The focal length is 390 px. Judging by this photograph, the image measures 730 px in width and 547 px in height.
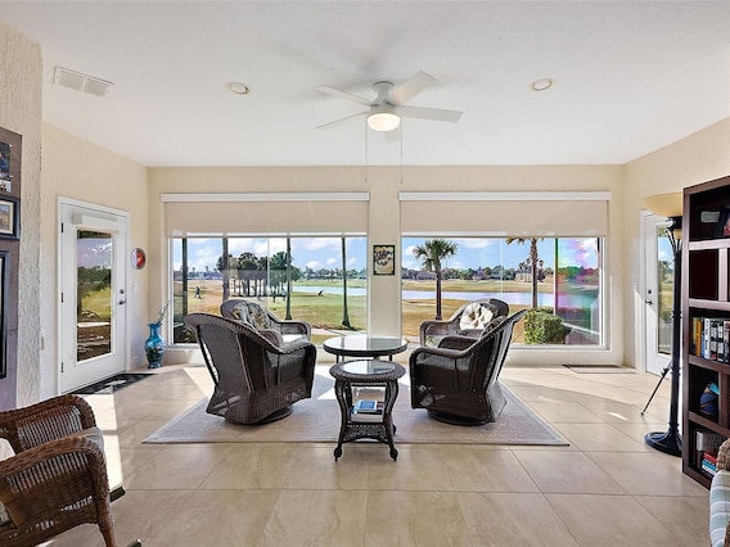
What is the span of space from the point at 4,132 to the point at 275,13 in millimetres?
1757

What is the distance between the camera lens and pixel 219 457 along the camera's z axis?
2.68 m

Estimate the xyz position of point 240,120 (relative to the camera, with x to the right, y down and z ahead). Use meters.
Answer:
(-1.18, -1.47, 3.77)

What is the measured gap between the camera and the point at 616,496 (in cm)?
216

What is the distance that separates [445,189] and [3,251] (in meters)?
4.46

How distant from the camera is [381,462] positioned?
8.41ft

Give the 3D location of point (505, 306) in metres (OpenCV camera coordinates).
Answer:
(1.64, 0.38, 4.48)

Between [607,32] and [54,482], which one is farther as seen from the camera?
[607,32]

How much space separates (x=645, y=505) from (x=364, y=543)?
1.56 metres

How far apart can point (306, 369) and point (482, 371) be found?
1.54 meters

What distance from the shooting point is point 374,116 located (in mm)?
2948

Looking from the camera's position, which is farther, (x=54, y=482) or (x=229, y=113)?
(x=229, y=113)

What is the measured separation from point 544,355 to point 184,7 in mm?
5266

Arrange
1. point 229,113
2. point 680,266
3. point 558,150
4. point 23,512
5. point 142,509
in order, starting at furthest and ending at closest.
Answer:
point 558,150, point 229,113, point 680,266, point 142,509, point 23,512

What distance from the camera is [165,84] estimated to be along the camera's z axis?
3.06 m

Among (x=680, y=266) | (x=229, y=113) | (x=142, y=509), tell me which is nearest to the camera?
(x=142, y=509)

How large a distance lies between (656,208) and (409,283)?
3.12m

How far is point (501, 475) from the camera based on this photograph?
2399 mm

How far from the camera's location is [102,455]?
65.2 inches

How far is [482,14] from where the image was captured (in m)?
2.20

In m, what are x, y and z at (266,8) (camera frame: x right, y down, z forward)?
(-0.55, -1.49, 2.20)

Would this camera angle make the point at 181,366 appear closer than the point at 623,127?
No

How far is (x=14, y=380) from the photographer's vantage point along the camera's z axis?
2.42 metres
